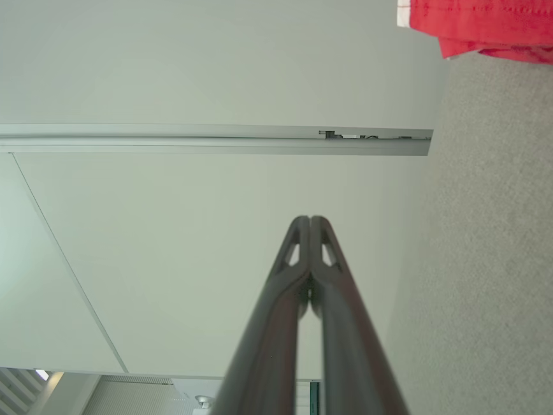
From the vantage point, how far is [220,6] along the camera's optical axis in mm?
566

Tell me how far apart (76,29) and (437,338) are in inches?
30.86

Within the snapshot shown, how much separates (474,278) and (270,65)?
53.2 cm

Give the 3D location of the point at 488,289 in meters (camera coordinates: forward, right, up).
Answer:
(0.218, 0.160, -0.062)

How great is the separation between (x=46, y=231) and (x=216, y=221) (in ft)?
1.559

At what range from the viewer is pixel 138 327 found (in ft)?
3.850

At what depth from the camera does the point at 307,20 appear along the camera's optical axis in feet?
1.831

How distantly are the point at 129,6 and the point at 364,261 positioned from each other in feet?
2.588

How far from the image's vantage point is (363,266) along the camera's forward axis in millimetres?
894

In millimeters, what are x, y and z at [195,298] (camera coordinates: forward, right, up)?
(1037, -258, -291)

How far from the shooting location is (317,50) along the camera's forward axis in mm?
585

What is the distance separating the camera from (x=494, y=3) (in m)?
0.109

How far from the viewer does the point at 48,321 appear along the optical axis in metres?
1.166

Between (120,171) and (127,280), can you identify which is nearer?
(120,171)

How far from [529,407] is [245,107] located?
64.1cm

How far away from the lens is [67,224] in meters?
0.912

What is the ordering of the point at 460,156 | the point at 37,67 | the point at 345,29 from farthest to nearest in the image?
the point at 37,67 > the point at 345,29 > the point at 460,156

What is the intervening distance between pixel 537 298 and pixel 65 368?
157.5 cm

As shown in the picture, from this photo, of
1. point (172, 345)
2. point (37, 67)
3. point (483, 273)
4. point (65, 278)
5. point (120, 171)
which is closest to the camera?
point (483, 273)

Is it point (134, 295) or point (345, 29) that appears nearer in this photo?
point (345, 29)

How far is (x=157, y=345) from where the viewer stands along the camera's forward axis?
48.42 inches

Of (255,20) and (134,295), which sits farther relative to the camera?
(134,295)

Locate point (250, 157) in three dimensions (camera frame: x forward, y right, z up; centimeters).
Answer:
(73.2, -5.8, 11.6)
